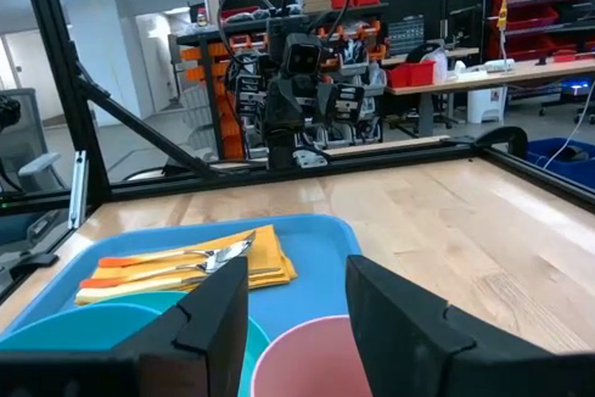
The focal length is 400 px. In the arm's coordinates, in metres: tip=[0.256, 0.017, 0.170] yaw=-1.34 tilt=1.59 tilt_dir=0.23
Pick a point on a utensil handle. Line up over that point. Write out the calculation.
Utensil handle: at (91, 281)
Spot straight below the gripper: below the picture
Gap right in the picture ≈ -0.218 m
Gap up in the picture ≈ 0.282 m
Picture right, in the arm's axes = (cos(yaw), sin(yaw)) = (cos(-1.34), sin(-1.34)) = (0.229, -0.973)
Picture up, in the arm's axes = (-sin(yaw), cos(yaw)) = (0.973, 0.229)
Move = gap right × picture right + gap up × picture up = -0.218 × (0.229, -0.973) + 0.282 × (0.973, 0.229) = (0.224, 0.277) m
Goal = tip + move = (0.256, 0.017) + (0.224, 0.277) = (0.480, 0.294) m
Distance to move = √(0.224² + 0.277²) = 0.356 m
Lined up before moving (within 0.02 m)? 0.356 ≥ 0.02, so no
